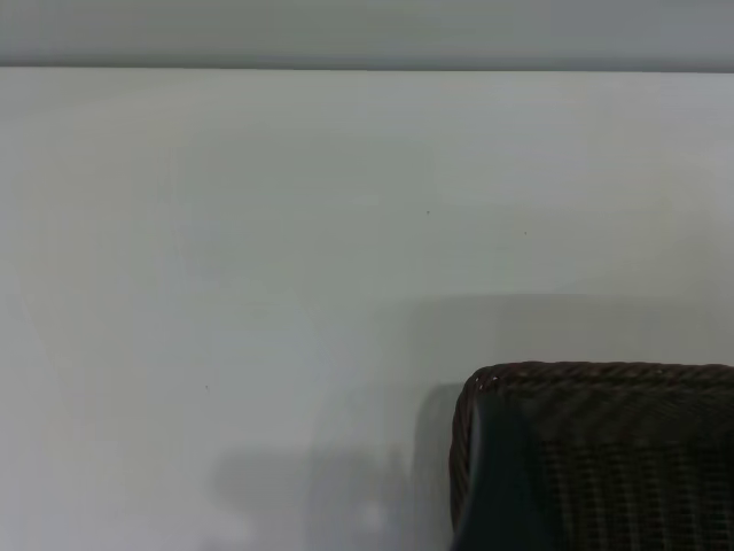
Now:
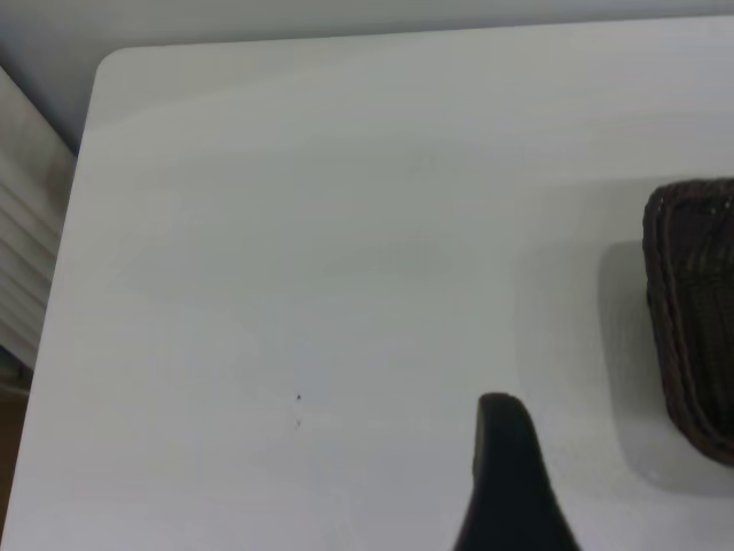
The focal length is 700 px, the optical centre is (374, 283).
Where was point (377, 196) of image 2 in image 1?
[136, 294]
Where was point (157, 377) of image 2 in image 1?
out of view
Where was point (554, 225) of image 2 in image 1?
[368, 349]
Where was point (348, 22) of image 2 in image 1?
[118, 27]
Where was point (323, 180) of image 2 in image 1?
[61, 264]
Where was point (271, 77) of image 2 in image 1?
[5, 95]
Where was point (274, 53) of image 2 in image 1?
[15, 58]
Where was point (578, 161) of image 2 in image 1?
[408, 257]
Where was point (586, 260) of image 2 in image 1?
[402, 402]
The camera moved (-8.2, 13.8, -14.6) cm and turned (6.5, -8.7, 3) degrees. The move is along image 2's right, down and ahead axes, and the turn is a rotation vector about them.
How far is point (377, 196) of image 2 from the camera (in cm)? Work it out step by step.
Same point in image 1: (136, 294)
Lens distortion: small
Corrected for the turn = (136, 294) rotated by (-6.5, 8.7, -3) degrees = (251, 381)
Disparity in y = 381 - 196 = 185 px
Pixels from centre = 381 - 283 = 98 px
Depth = (focal length × move down - pixels from centre × move ahead) / disparity = (700 × 13.8 - 98 × (-14.6)) / 185 = (9660 - (-1430.8)) / 185 = 11090.8 / 185 = 60.0 cm
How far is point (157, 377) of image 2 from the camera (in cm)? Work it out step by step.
Same point in image 1: out of view, so can't triangulate
Depth ≈ 53.0 cm
